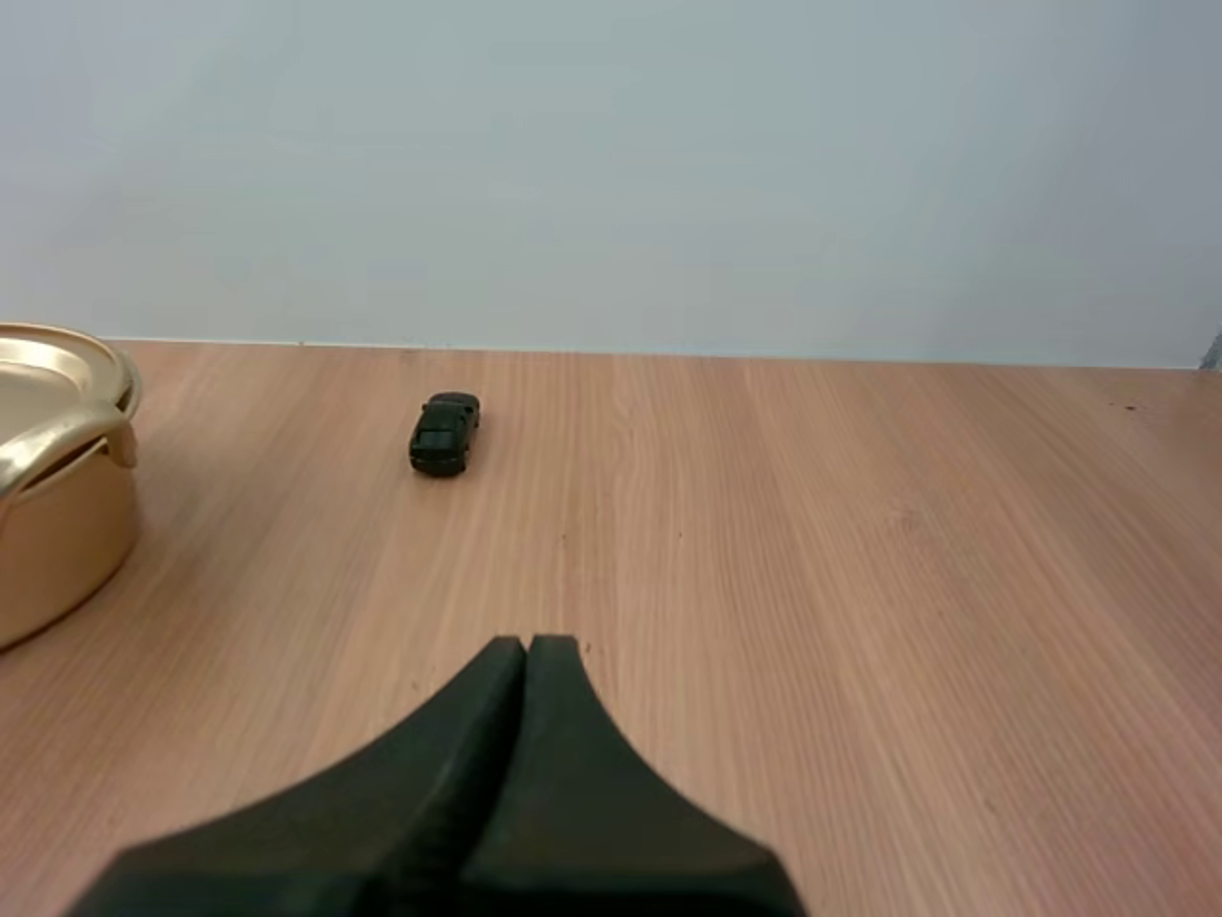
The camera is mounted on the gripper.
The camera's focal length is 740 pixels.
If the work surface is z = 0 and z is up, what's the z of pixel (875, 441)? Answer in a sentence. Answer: Its height is 0.0cm.
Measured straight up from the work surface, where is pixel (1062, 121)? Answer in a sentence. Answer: Its height is 15.2cm.
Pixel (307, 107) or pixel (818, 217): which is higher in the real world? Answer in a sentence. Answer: Pixel (307, 107) is higher.
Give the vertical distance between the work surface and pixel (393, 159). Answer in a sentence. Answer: It's 11.8cm up.
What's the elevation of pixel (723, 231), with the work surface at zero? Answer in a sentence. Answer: It's 8.2cm up.
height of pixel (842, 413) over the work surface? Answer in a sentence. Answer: Its height is 0.0cm.
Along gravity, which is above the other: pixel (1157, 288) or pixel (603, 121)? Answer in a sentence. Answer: It's pixel (603, 121).
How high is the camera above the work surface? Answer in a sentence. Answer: It's 22.1cm up.
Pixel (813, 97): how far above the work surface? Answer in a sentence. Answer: Its height is 15.9cm.
